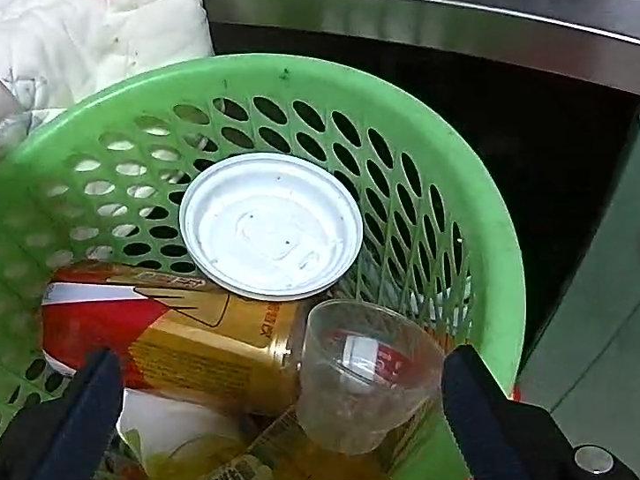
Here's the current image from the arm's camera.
Given the can seen at 189,340 and the green basket seen at 95,184, return the one closer to the camera. It's the can.
Could you tell me the width of the white plastic lid seen at 267,224? That'd be about 9.4 centimeters.
